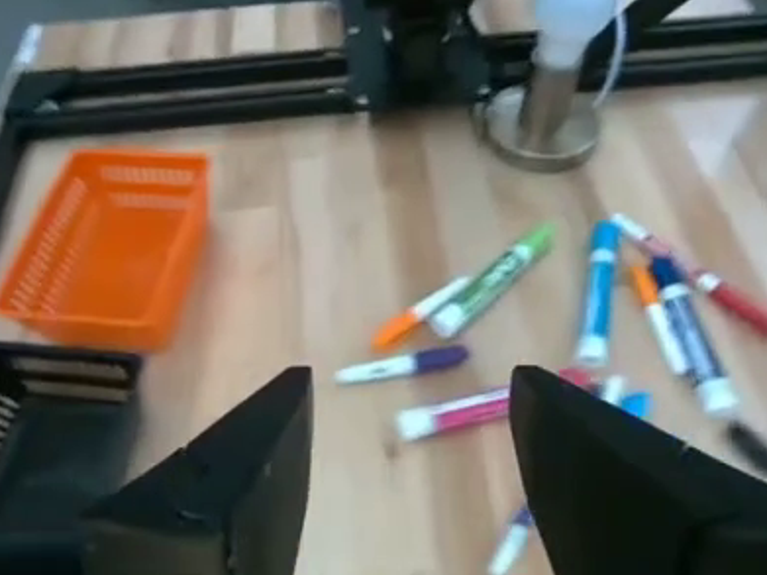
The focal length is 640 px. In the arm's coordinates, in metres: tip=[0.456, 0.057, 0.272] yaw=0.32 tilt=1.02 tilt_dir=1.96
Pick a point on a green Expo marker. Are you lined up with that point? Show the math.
Green Expo marker: pixel (497, 279)
Where the gripper would land if lowered straight down: below the picture
Gap right in the picture ≈ 0.056 m
Gap up in the picture ≈ 0.229 m
Picture right, in the arm's axes = (cos(yaw), sin(yaw)) = (cos(0.32), sin(0.32)) = (0.949, 0.315)
Picture up, in the arm's axes = (-sin(yaw), cos(yaw)) = (-0.315, 0.949)
Move = gap right × picture right + gap up × picture up = 0.056 × (0.949, 0.315) + 0.229 × (-0.315, 0.949) = (-0.019, 0.235) m
New position = tip + move = (0.456, 0.057) + (-0.019, 0.235) = (0.437, 0.292) m
Distance to move = √((-0.019)² + 0.235²) = 0.236 m
Lined up (within 0.02 m)? 0.236 ≥ 0.02, so no
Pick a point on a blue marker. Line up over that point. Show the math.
Blue marker: pixel (605, 236)
Where the gripper would land if lowered straight down: below the picture
Gap right in the picture ≈ 0.140 m
Gap up in the picture ≈ 0.266 m
Picture right, in the arm's axes = (cos(yaw), sin(yaw)) = (cos(0.32), sin(0.32)) = (0.949, 0.315)
Picture up, in the arm's axes = (-sin(yaw), cos(yaw)) = (-0.315, 0.949)
Move = gap right × picture right + gap up × picture up = 0.140 × (0.949, 0.315) + 0.266 × (-0.315, 0.949) = (0.049, 0.297) m
New position = tip + move = (0.456, 0.057) + (0.049, 0.297) = (0.505, 0.354) m
Distance to move = √(0.049² + 0.297²) = 0.301 m
Lined up to begin with (within 0.02 m)? 0.301 ≥ 0.02, so no
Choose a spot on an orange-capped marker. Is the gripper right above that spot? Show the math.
Orange-capped marker: pixel (401, 324)
Where the gripper would land if lowered straight down: below the picture
Gap right in the picture ≈ -0.012 m
Gap up in the picture ≈ 0.198 m
Picture right, in the arm's axes = (cos(yaw), sin(yaw)) = (cos(0.32), sin(0.32)) = (0.949, 0.315)
Picture up, in the arm's axes = (-sin(yaw), cos(yaw)) = (-0.315, 0.949)
Move = gap right × picture right + gap up × picture up = -0.012 × (0.949, 0.315) + 0.198 × (-0.315, 0.949) = (-0.074, 0.184) m
New position = tip + move = (0.456, 0.057) + (-0.074, 0.184) = (0.382, 0.241) m
Distance to move = √((-0.074)² + 0.184²) = 0.198 m
Lined up (within 0.02 m)? 0.198 ≥ 0.02, so no
